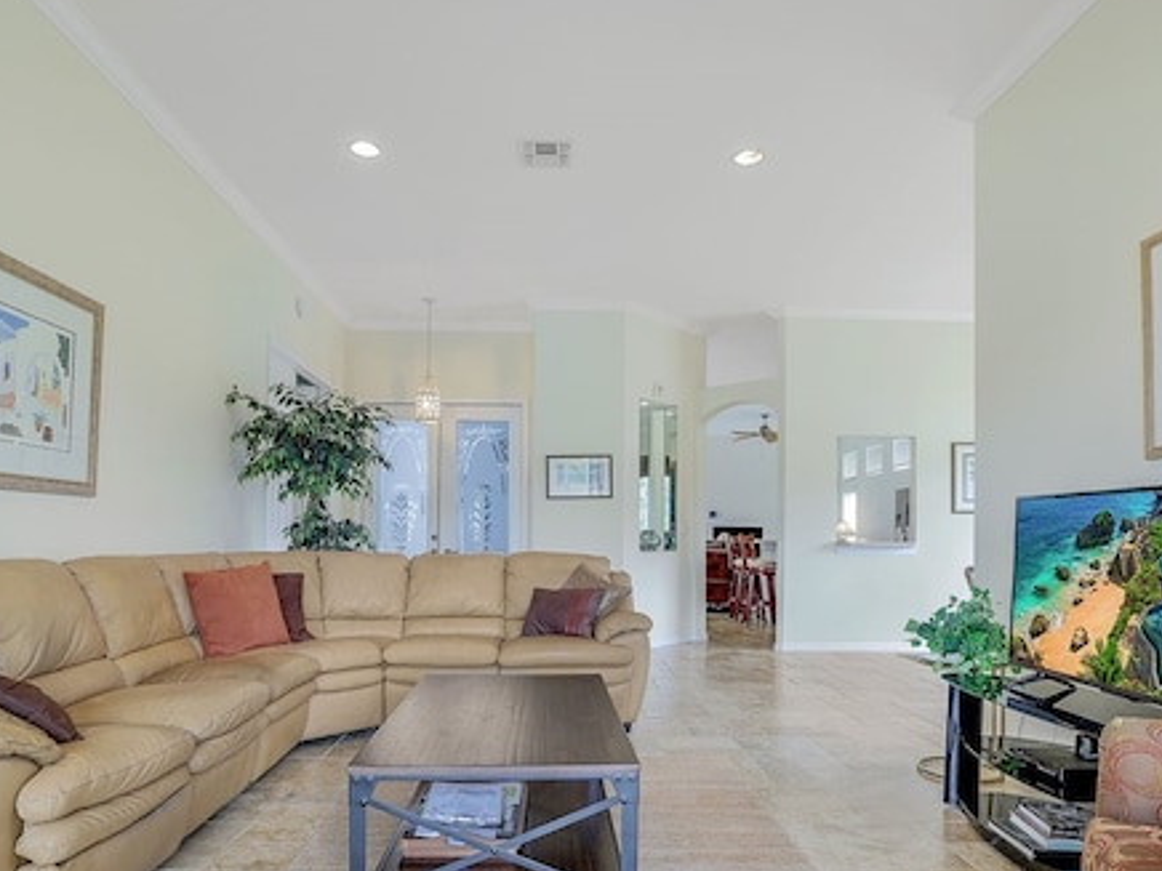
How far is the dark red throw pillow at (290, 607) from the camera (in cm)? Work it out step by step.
Endpoints: (287, 572), (297, 642)
Actual span ≈ 39.4 cm
Span in pixels = √((297 − 287)² + (642 − 572)²) = 71 px
Focal length ≈ 700 px
Distance from the camera = focal length × actual span / span in pixels = 700 × 39.4 / 71 = 388.5 cm
